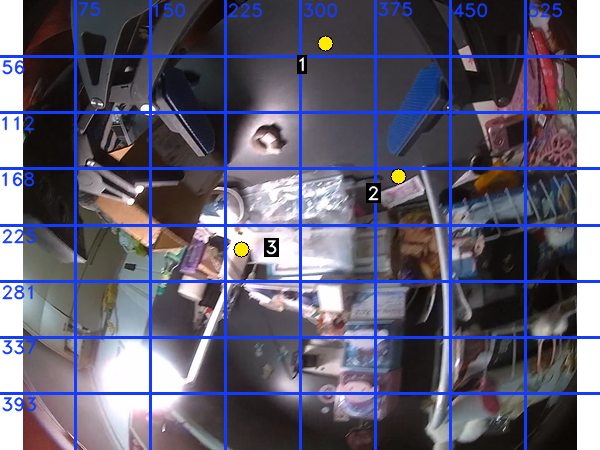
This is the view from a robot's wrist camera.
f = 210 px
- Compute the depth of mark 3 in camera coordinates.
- around 57.0 cm
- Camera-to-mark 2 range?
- around 32.1 cm
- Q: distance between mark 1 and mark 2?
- around 23.4 cm
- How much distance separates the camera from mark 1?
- around 18.0 cm
